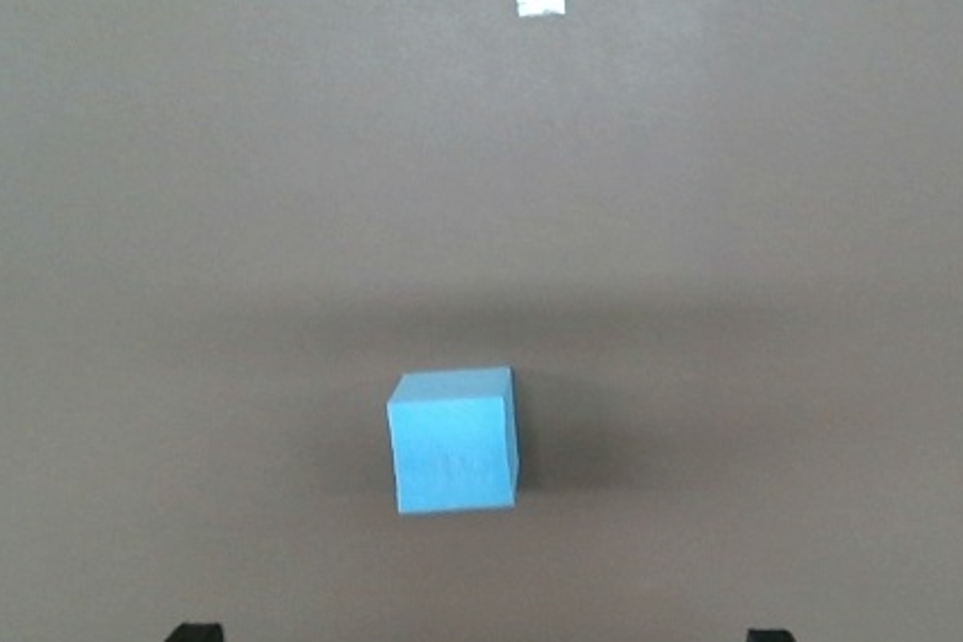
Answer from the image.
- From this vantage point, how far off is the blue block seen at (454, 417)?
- 45.0 centimeters.
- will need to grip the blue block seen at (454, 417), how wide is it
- 6.3 centimeters.
